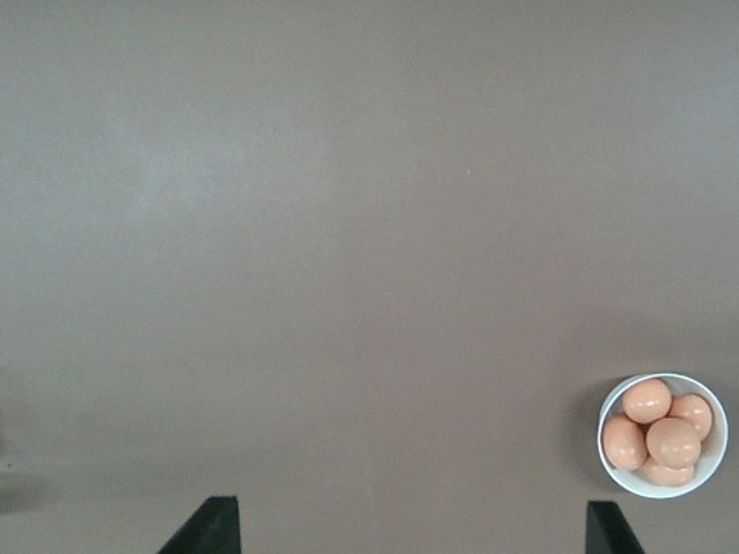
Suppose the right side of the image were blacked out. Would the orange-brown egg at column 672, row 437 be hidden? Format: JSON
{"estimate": "yes"}
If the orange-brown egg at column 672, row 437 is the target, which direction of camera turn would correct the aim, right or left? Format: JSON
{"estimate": "right"}
